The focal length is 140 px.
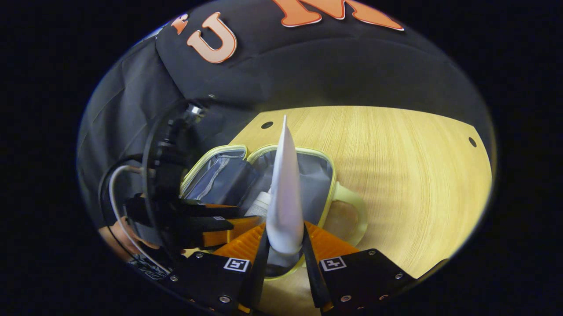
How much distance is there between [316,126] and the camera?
45.7cm

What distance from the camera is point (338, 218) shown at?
222 mm

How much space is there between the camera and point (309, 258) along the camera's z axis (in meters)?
0.077

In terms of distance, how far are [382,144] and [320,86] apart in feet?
1.007

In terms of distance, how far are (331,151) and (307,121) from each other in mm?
197

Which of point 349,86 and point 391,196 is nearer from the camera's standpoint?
point 391,196

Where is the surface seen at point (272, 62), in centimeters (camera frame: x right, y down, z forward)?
(-3.8, -39.8, 37.4)

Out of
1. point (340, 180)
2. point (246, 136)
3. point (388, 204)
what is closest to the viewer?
point (388, 204)

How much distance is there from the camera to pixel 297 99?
523mm

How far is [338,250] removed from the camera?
0.264 feet

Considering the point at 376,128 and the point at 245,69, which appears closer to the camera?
the point at 376,128

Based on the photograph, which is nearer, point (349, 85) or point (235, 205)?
point (235, 205)

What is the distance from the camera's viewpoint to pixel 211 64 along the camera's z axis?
0.418m

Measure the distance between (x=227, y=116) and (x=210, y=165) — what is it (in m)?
0.422

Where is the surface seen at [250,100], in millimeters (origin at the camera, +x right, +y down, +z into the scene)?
(-157, -333, 602)

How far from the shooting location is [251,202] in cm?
31.0

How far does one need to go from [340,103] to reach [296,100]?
0.180m

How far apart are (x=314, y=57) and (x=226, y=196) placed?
507mm

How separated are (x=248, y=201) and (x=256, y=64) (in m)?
0.524

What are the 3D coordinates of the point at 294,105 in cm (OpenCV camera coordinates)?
(5.2, -27.6, 56.5)

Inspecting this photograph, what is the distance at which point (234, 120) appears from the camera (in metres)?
0.747

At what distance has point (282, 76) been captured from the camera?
42.7 cm

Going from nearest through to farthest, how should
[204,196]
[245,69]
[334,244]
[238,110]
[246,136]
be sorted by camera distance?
[334,244] → [204,196] → [245,69] → [246,136] → [238,110]
